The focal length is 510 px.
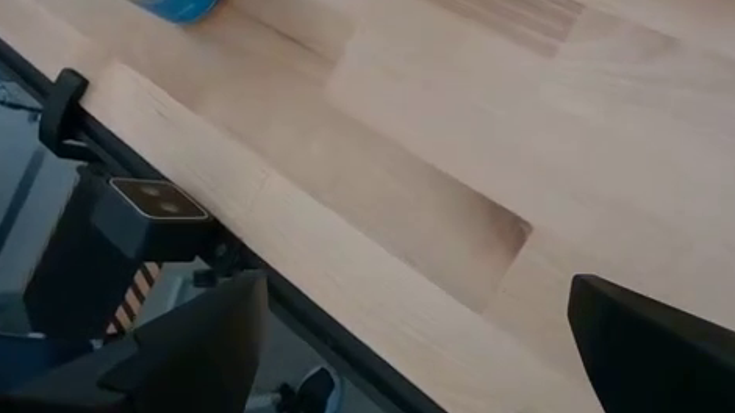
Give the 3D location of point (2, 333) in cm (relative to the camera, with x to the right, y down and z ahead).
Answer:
(-68.6, 23.9, 94.8)

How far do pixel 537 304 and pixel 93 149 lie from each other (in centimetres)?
31.5

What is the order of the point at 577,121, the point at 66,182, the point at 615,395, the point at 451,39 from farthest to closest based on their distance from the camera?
the point at 66,182
the point at 451,39
the point at 577,121
the point at 615,395

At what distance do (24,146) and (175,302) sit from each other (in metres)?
1.011

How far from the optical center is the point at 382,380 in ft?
0.809

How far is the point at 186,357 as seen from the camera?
0.229 feet

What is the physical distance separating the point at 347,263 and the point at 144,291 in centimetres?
140.8

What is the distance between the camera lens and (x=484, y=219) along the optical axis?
230mm

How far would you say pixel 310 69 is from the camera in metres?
0.280

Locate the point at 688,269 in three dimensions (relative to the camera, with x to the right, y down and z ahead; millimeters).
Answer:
(124, 24, 193)

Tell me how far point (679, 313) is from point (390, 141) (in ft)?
0.603

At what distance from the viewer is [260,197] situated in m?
0.288

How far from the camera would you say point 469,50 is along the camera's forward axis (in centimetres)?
24.0

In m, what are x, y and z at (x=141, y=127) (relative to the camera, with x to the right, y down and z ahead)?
(-0.151, -0.053, 0.337)

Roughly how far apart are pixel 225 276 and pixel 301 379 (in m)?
0.997

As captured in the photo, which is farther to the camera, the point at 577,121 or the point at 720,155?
the point at 577,121

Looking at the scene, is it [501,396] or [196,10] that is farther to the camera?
[196,10]

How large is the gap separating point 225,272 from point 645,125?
227 millimetres

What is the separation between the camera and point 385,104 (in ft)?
0.844

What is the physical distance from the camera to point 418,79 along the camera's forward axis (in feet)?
0.821

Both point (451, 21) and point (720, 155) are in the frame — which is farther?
point (451, 21)

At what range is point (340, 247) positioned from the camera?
26.2 centimetres

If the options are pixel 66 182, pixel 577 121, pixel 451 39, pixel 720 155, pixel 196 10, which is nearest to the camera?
pixel 720 155
